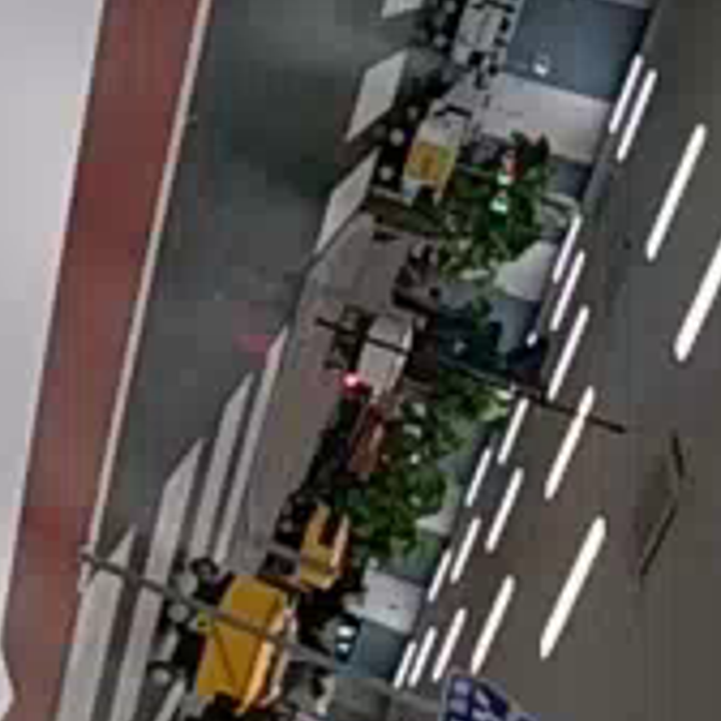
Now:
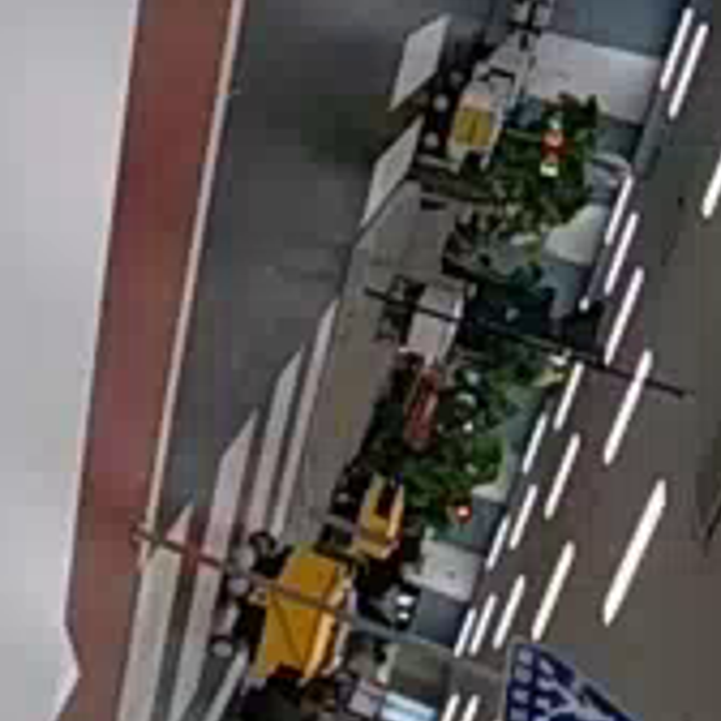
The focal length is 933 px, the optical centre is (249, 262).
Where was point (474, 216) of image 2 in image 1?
[425, 250]
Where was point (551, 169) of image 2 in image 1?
[502, 206]
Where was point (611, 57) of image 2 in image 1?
[562, 100]
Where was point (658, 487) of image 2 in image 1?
[597, 522]
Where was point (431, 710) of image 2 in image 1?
out of view
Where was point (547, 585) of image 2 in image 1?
[486, 619]
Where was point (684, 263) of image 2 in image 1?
[628, 304]
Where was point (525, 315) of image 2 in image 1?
[473, 349]
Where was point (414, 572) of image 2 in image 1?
[356, 604]
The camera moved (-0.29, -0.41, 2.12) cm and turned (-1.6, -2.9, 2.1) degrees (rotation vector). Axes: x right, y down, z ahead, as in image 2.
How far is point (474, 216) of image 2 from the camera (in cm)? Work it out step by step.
Same point in image 1: (425, 250)
Lens distortion: small
Without the rotation = (425, 250) rotated by (1.6, 2.9, -2.1) degrees = (474, 216)
Parallax in x = 474 - 474 = 0 px, too small to triangulate
Depth by eye ~ 888.6 cm
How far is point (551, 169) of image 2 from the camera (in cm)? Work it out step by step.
Same point in image 1: (502, 206)
Lens distortion: small
Without the rotation = (502, 206) rotated by (1.6, 2.9, -2.1) degrees = (551, 168)
Parallax in y = 168 - 169 = -1 px, too small to triangulate
Depth by eye ~ 875.6 cm
